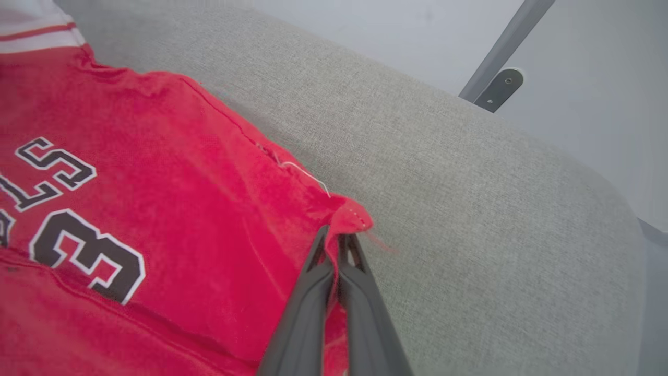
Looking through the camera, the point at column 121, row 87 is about 213 mm away.
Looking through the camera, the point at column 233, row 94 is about 238 mm away.
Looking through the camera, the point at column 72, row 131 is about 197 mm away.
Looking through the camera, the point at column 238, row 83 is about 244 mm away.
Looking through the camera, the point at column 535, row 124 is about 496 mm away.
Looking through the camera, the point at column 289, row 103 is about 243 mm away.
